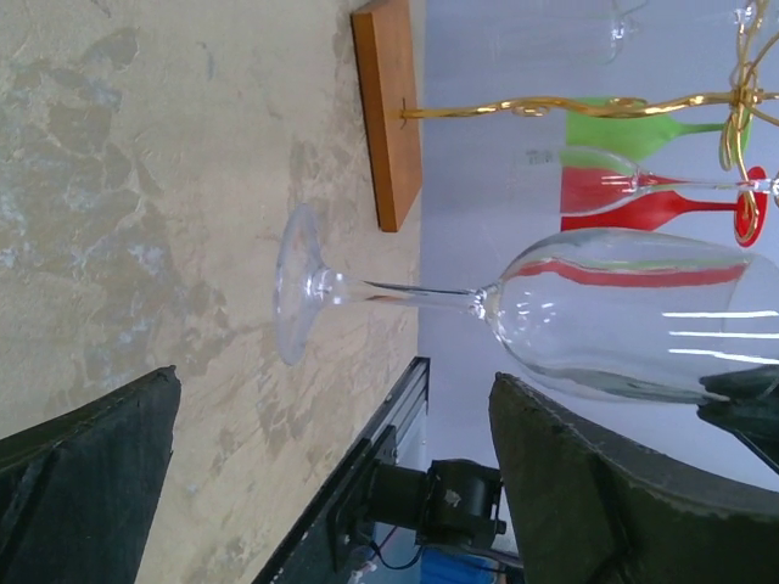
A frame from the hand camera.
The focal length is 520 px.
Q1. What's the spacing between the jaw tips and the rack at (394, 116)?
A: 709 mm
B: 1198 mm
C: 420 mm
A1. C

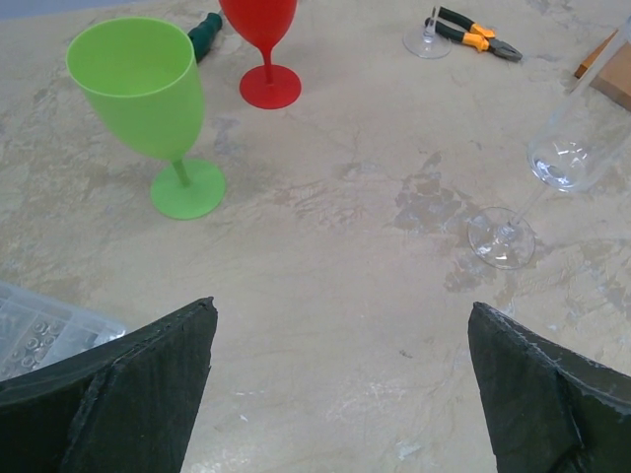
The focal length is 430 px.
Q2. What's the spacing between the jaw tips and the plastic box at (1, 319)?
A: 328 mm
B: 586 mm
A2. A

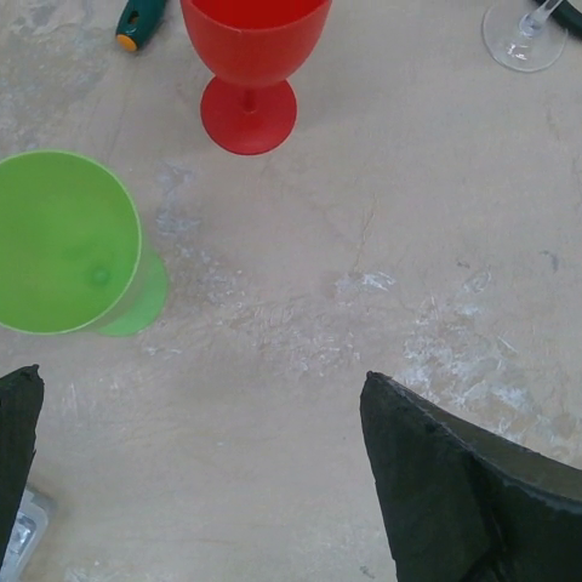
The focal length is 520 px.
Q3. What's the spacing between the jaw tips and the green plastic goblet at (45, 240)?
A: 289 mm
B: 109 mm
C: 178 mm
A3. C

